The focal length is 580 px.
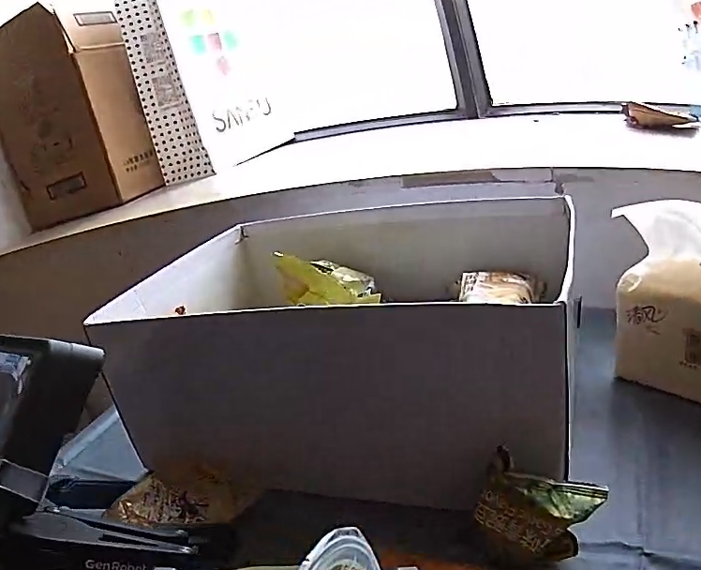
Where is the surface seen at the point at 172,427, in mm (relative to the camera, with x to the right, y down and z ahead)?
(-113, 89, 348)

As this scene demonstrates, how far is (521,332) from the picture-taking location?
0.793ft

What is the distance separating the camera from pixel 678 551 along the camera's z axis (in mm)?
230

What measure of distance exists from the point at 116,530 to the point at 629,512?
0.261 meters

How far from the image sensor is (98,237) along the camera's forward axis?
29.00 inches

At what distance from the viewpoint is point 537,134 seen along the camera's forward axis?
0.701 m

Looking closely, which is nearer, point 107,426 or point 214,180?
point 107,426

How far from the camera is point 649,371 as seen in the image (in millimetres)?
362

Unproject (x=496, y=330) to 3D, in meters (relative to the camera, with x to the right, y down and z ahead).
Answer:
(0.063, 0.018, 0.246)

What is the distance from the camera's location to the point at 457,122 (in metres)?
0.965

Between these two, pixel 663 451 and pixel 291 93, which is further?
pixel 291 93

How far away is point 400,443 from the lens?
28.7cm

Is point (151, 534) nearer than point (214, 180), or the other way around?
point (151, 534)

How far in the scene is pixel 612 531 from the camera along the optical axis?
0.830 feet

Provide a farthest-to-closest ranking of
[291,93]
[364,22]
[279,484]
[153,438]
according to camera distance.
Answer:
[291,93]
[364,22]
[153,438]
[279,484]

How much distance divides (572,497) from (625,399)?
148 millimetres

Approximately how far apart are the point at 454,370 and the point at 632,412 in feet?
0.545

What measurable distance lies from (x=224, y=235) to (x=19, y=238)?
68.3 cm

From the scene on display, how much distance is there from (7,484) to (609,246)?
48.5 centimetres

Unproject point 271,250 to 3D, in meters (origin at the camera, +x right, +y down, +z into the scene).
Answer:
(-0.069, -0.031, 0.512)

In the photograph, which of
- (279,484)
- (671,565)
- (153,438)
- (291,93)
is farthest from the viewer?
(291,93)

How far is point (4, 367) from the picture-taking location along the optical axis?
0.231m

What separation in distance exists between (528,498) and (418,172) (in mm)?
370
